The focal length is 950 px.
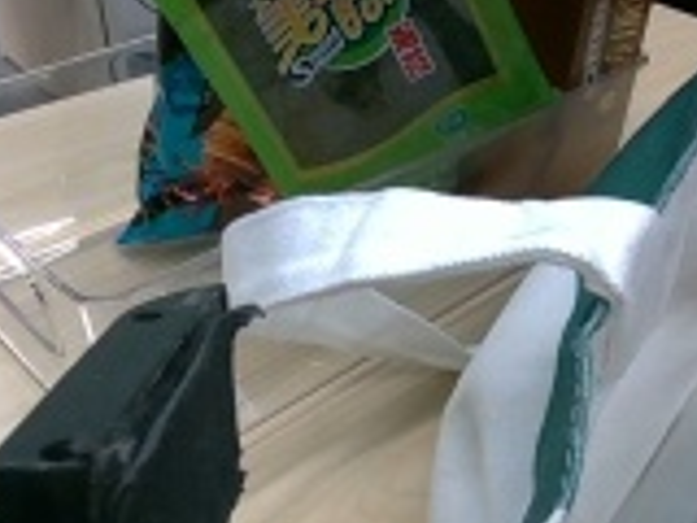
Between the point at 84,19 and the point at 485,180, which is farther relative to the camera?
the point at 84,19

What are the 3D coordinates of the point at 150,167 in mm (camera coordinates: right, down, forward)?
(-79, -38, 395)

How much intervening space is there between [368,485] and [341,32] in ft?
0.49

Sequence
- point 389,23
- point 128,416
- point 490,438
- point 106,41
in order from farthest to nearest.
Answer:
point 106,41
point 389,23
point 490,438
point 128,416

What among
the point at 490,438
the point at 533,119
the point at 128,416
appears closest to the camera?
the point at 128,416

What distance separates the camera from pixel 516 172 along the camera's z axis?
368 millimetres

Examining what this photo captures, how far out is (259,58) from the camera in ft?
1.03

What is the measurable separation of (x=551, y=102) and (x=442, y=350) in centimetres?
10.3

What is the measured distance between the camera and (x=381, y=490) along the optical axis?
0.986ft

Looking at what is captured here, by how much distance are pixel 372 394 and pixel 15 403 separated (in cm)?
12.4

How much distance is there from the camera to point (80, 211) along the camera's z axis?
44.2 centimetres

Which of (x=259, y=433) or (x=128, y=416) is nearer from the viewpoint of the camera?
(x=128, y=416)

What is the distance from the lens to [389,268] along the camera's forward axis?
17.6 centimetres

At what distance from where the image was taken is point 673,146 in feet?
0.67

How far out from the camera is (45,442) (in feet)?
0.23

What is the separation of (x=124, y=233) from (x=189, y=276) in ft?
0.13

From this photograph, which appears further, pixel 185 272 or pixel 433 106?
pixel 185 272

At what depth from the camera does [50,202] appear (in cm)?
44.9

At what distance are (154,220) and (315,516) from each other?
0.522 feet

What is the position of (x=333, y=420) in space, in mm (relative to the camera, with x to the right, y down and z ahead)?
(-5, 55, 327)

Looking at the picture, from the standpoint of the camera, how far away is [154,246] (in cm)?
41.2

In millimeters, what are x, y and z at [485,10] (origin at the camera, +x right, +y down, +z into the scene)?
(48, -87, 326)

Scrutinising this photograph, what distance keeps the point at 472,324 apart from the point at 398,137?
7.7 cm
